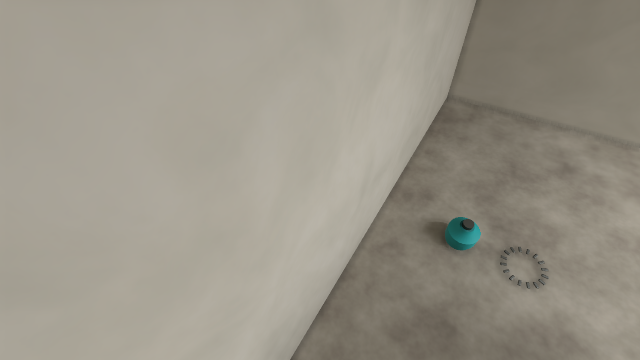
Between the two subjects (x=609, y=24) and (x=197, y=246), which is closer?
(x=197, y=246)

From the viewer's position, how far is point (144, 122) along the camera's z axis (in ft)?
1.153

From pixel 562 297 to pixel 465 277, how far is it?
48.2 cm

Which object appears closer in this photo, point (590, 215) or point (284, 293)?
point (284, 293)

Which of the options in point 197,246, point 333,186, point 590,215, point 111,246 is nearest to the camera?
point 111,246

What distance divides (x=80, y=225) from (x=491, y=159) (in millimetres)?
2350

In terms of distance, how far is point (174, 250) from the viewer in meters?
0.480

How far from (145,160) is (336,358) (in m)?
1.487

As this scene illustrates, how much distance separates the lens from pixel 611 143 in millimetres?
2014

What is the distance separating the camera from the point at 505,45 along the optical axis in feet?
6.457

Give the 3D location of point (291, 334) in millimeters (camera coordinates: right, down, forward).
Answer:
(-136, 735, 1305)

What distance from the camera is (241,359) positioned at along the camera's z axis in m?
0.919

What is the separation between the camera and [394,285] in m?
1.627

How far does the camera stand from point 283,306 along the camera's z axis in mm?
1059

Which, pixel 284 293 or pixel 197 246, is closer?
pixel 197 246

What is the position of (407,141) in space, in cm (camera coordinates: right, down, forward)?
(57.6, -25.3, 180.5)

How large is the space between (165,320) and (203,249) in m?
0.152

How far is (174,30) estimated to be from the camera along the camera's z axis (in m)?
0.338

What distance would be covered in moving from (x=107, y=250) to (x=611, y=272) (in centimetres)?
227.3

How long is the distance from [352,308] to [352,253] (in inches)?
12.55

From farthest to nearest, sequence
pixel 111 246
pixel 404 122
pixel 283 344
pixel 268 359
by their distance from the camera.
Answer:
pixel 404 122 > pixel 283 344 > pixel 268 359 > pixel 111 246

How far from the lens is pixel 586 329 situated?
1.392m

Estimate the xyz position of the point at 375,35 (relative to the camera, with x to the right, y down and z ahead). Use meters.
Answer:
(0.163, -0.423, 0.804)
